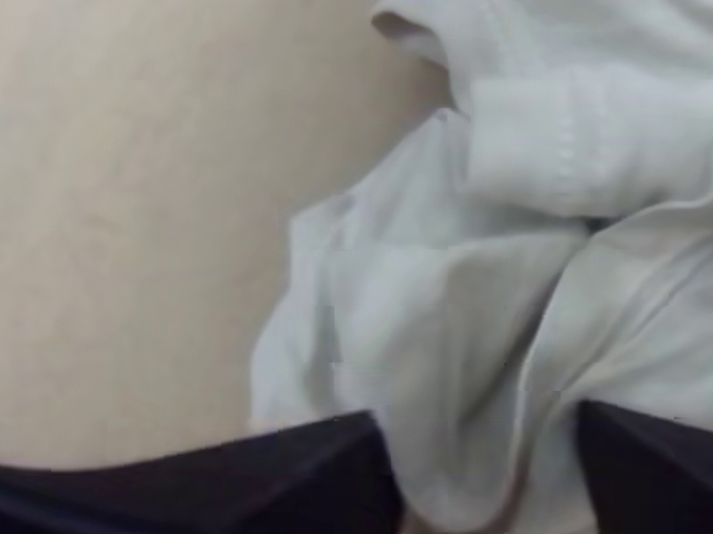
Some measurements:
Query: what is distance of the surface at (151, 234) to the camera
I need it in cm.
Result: About 19.0 cm from the camera.
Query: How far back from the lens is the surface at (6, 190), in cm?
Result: It's roughly 24.3 cm from the lens.
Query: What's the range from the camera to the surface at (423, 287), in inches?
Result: 4.1 in from the camera.
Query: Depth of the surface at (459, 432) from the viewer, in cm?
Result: Roughly 10.5 cm.
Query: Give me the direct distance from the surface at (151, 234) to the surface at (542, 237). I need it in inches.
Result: I get 5.2 in.
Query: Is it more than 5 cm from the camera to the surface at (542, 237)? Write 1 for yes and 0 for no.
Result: 1
